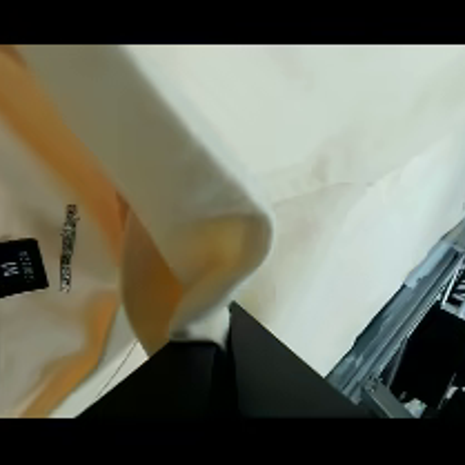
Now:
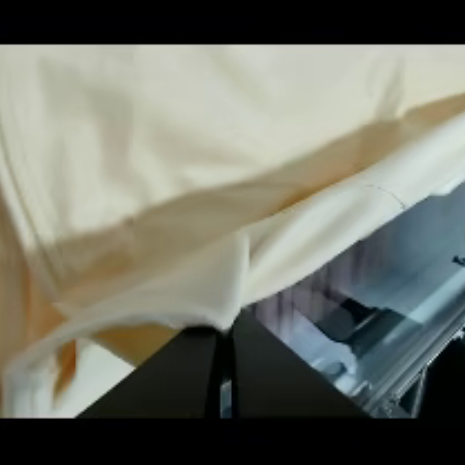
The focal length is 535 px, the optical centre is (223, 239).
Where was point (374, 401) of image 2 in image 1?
[356, 382]
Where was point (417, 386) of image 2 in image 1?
[396, 358]
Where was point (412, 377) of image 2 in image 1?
[393, 350]
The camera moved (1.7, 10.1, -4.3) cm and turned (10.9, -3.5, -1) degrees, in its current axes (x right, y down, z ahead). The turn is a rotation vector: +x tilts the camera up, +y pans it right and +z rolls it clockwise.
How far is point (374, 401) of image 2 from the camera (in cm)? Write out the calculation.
In image 1: (356, 382)
Lens distortion: small
With the camera's turn undone = (356, 382) rotated by (-10.9, 3.5, 1) degrees = (399, 505)
Parallax in y = 505 - 401 = 104 px
Pixels from centre = 505 - 239 = 266 px
Depth = (focal length * move down - pixels from centre * move ahead) / parallax = (535 * 10.1 - 266 * (-4.3)) / 104 = (5403.5 - (-1143.8)) / 104 = 6547.3 / 104 = 63.0 cm
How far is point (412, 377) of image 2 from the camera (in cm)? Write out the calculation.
In image 1: (393, 350)
Lens distortion: small
With the camera's turn undone = (393, 350) rotated by (-10.9, 3.5, 1) degrees = (439, 469)
Parallax in y = 469 - 377 = 92 px
Pixels from centre = 469 - 239 = 230 px
Depth = (focal length * move down - pixels from centre * move ahead) / parallax = (535 * 10.1 - 230 * (-4.3)) / 92 = (5403.5 - (-989)) / 92 = 6392.5 / 92 = 69.5 cm
